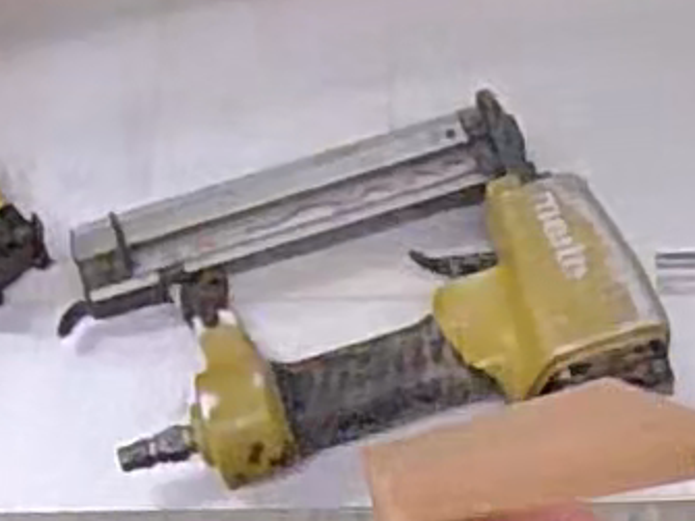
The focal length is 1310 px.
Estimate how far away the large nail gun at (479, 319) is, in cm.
57.8
